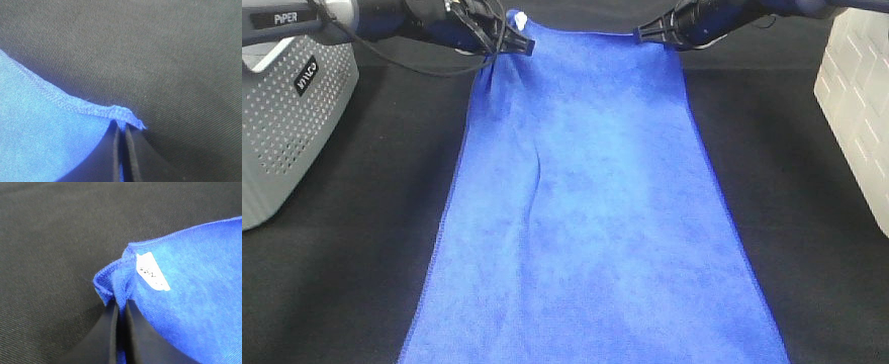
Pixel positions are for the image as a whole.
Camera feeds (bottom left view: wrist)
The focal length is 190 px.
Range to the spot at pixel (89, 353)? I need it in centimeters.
around 6.4cm
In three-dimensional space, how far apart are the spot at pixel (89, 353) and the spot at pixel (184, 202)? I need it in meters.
around 0.305m
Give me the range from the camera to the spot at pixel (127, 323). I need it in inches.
around 3.7in
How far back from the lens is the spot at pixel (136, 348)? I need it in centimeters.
around 6.8cm
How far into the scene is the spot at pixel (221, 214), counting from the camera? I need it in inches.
around 11.5in
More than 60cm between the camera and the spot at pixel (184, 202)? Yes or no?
no
